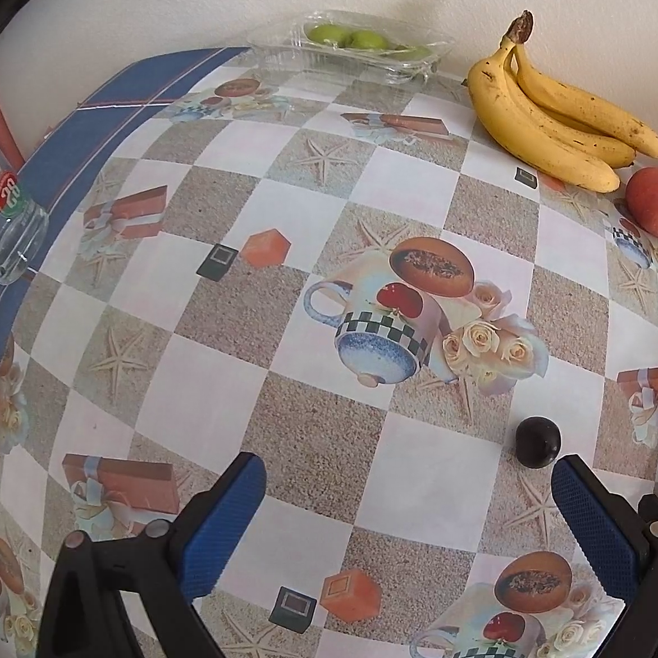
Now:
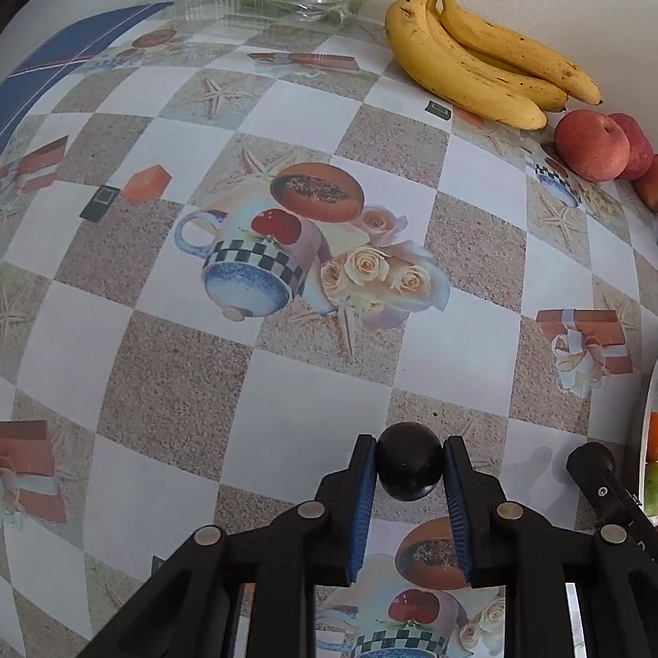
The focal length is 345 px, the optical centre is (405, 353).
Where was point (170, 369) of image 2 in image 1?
[309, 427]
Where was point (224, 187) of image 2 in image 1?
[346, 258]
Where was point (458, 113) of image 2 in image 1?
[543, 178]
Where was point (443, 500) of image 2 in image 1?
[539, 537]
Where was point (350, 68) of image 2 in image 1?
[440, 132]
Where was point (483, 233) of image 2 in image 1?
[574, 304]
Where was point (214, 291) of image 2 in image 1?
[348, 359]
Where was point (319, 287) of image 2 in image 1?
[442, 358]
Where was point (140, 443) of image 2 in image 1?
[277, 490]
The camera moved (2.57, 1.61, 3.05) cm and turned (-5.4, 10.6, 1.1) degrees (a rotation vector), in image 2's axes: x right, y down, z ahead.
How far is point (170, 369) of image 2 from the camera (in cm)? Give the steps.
Same point in image 1: (309, 427)
Lens distortion: too large to triangulate
Estimated depth ≈ 12.6 cm
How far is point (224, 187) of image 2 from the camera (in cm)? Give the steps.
Same point in image 1: (346, 258)
Lens distortion: too large to triangulate
Estimated depth ≈ 15.1 cm
